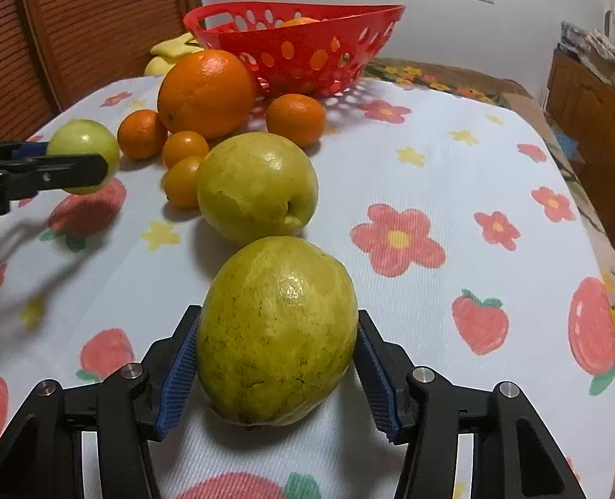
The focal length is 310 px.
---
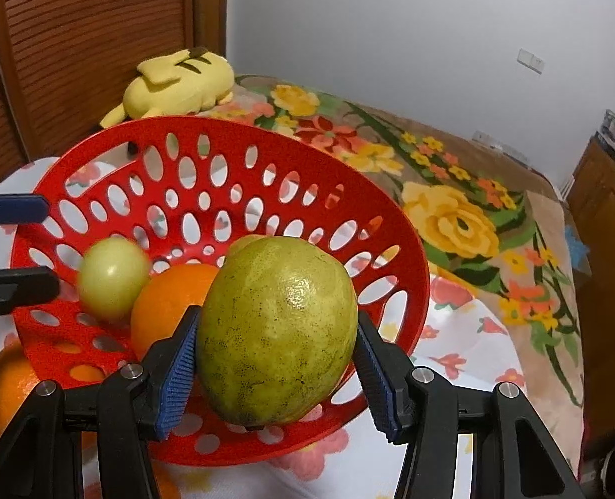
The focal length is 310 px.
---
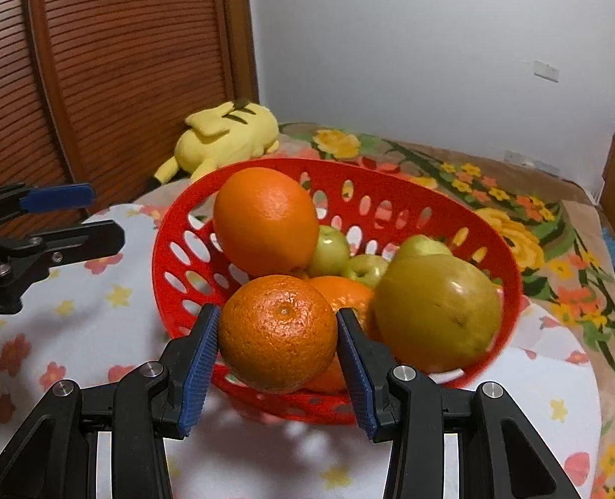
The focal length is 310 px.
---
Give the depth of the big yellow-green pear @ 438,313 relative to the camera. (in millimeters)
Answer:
125 mm
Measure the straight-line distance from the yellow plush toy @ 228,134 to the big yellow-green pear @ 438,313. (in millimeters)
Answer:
920 mm
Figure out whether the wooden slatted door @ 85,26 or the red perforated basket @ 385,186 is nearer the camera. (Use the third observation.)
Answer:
The red perforated basket
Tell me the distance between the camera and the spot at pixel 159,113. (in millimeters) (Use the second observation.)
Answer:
732 mm
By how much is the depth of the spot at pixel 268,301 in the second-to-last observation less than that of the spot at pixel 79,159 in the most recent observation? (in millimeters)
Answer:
534 mm
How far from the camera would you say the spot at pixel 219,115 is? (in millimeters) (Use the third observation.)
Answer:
928 mm
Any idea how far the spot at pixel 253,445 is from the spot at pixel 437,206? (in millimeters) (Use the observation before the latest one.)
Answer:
824 mm
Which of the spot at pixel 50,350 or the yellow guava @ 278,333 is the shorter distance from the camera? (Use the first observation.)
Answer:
The yellow guava @ 278,333
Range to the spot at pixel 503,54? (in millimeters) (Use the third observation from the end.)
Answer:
1439 mm
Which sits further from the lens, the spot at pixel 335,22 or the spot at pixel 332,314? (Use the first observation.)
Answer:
The spot at pixel 335,22
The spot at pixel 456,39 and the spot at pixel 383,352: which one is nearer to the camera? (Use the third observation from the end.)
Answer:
The spot at pixel 383,352
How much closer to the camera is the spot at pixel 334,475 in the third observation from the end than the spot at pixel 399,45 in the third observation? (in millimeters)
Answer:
1388 mm
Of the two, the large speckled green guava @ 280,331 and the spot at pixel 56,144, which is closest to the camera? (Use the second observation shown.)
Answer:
The large speckled green guava @ 280,331
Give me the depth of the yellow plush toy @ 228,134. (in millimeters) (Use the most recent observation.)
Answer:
900 mm
